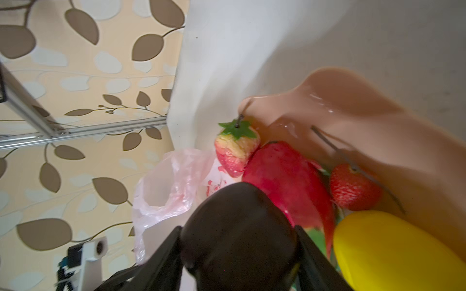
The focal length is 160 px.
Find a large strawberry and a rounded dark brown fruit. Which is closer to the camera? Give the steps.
Large strawberry: at (237, 142), depth: about 17.4 cm
Rounded dark brown fruit: at (238, 239), depth: about 7.4 cm
Compare the depths: 7.4 < 17.4
Closer to the camera: rounded dark brown fruit
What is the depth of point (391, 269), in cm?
9.5
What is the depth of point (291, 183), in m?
0.146
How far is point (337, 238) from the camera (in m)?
0.125
